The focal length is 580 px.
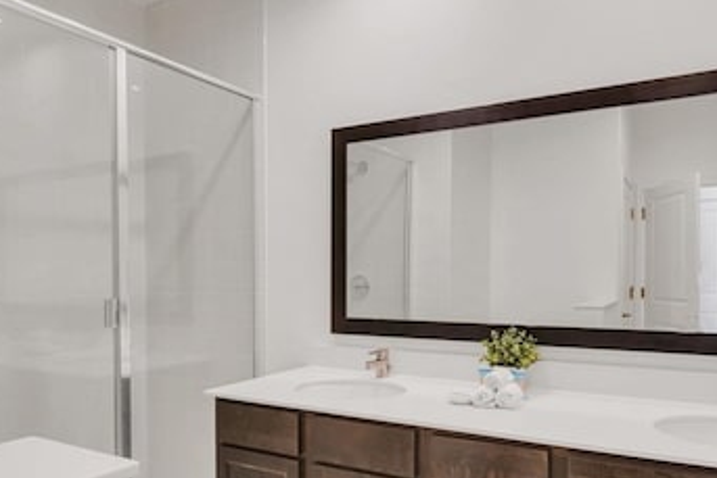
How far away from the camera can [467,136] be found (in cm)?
223

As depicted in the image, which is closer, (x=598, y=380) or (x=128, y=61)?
(x=598, y=380)

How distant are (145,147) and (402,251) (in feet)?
3.86

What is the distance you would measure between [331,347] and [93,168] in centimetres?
120

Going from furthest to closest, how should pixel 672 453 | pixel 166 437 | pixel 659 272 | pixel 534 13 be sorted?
pixel 166 437
pixel 534 13
pixel 659 272
pixel 672 453

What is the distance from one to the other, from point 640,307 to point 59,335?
7.08 ft

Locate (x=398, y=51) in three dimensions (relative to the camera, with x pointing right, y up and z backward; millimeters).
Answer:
(179, 762, -2450)

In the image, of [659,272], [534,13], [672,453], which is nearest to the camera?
[672,453]

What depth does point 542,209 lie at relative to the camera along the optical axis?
2037mm

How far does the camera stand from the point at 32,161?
242 centimetres

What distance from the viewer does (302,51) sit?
2754 millimetres

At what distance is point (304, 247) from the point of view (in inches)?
105

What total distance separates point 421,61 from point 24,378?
1.96m

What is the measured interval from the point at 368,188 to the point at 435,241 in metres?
0.39

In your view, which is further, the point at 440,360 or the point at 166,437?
the point at 166,437

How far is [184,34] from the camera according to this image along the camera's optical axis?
3.25m

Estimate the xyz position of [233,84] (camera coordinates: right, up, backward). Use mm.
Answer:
(-593, 743, -3005)

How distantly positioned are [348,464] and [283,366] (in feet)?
3.12

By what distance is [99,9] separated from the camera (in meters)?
3.18

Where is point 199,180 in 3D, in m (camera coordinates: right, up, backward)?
(-0.71, 0.26, -2.80)

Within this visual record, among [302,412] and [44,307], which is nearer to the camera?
[302,412]

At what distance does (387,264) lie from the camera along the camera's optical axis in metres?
2.39

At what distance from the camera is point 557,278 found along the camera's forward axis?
1977mm
